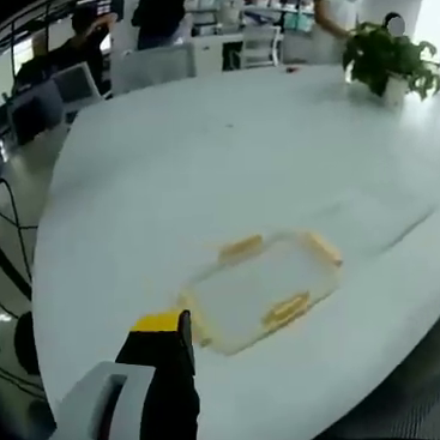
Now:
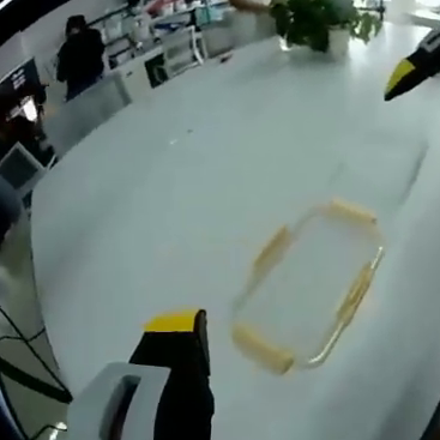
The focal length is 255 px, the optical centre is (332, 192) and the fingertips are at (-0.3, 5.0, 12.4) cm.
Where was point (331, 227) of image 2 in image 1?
[297, 254]
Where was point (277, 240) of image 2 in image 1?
[249, 243]
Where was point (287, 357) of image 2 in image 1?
[207, 336]
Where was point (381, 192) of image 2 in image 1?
[360, 241]
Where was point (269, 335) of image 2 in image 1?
[204, 313]
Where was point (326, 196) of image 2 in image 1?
[307, 225]
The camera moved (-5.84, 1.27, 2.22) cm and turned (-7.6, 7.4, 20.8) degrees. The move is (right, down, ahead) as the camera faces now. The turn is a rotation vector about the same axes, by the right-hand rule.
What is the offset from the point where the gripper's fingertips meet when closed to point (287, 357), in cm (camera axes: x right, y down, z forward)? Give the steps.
Match in image 1: (207, 336)
Lens distortion: too large to triangulate
Depth by eye ≈ 19.6 cm
Right of the camera ≈ -4.2 cm
Down from the camera ≈ 15.2 cm
From the fingertips = (right, down, depth) - fingertips = (-4.2, 15.2, 19.6) - (-0.3, 5.0, 12.4) = (-3.9, 10.2, 7.2) cm
If I closed now, would that point be between the fingertips? no
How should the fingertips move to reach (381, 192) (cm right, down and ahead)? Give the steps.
Match in image 1: (360, 241)
Lens distortion: small
Corrected for the turn = (360, 241) rotated by (7.6, -7.4, -20.8) degrees = (337, 200)
Parallax in x = 337 - 381 = -44 px
Pixels from centre = 337 - 332 = 5 px
Depth = (focal length * move right - pixels from centre * move ahead) / parallax = (255 * (-5.84) - 5 * 2.22) / (-44) = (-1489.2 - 11.1) / (-44) = -1500.3 / (-44) = 34.1 cm
Right of the camera = (x - centre x) * depth / focal length = (381 - 332) * 34.1 / 255 = 6.6 cm
Down from the camera = (y - centre y) * depth / focal length = (192 - 192) * 34.1 / 255 = 0.0 cm
From the fingertips = (right, down, depth) - fingertips = (6.6, 0.0, 34.1) - (-0.3, 5.0, 12.4) = (6.9, -5.0, 21.7) cm
If I closed now, would that point be between the fingertips? no
